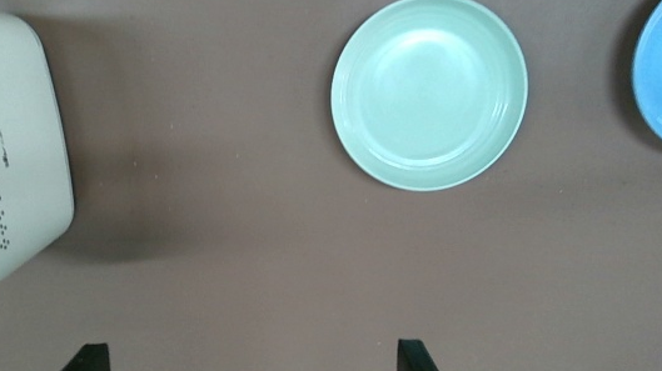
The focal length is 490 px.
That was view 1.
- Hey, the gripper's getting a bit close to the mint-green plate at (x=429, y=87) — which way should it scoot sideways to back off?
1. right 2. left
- 2
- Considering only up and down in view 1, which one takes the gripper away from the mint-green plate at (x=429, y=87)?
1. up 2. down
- 2
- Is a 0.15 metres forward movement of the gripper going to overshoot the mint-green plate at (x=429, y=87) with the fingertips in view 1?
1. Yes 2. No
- 2
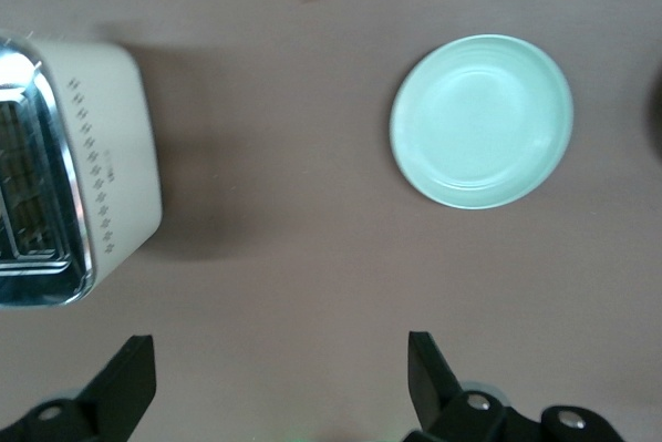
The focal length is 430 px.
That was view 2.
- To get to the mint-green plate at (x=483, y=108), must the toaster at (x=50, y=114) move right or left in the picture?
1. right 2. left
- 1
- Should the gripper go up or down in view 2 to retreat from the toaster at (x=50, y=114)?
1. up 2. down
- 2
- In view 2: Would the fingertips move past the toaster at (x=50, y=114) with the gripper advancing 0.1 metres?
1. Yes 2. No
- 2
